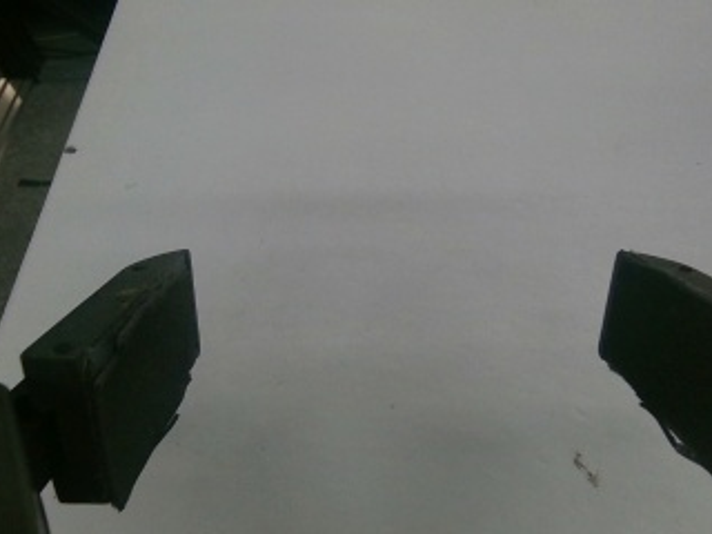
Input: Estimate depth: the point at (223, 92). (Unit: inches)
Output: 7.9
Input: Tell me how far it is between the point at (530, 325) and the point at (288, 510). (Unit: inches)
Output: 3.3
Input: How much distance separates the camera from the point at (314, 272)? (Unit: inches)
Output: 6.0
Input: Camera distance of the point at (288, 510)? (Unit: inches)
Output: 4.5
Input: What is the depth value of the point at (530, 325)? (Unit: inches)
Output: 5.7
